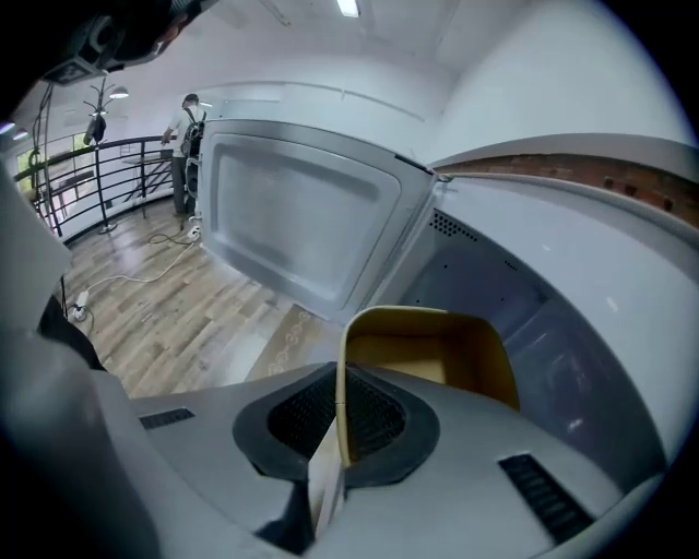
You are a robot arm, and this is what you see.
### What's the depth of the yellow food container at 437,351 in this frame?
5.5 inches

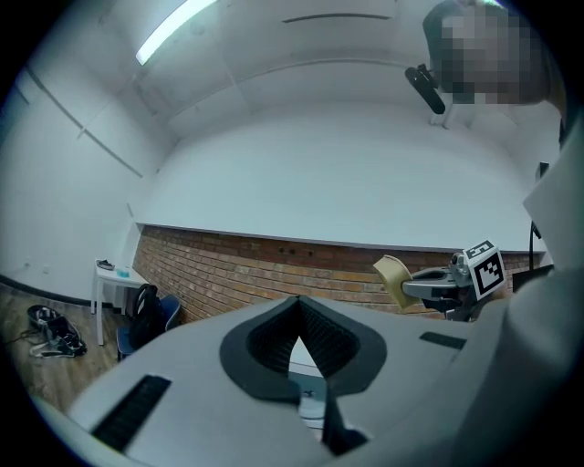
### What's the depth of the container at 391,278 in this frame?
9.4 inches

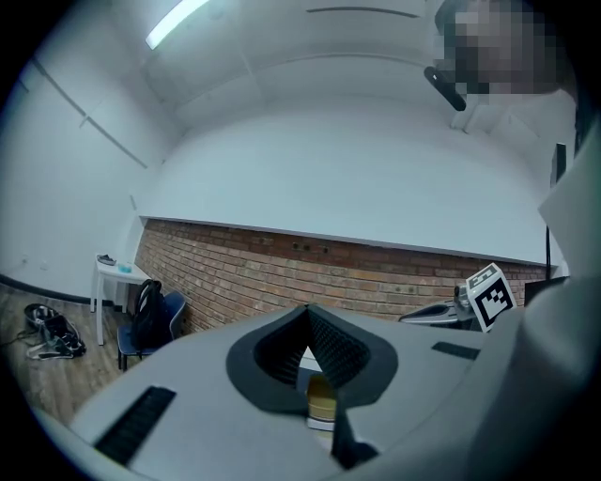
### What's the depth of the spot at 365,223 in this frame?
28.4 inches

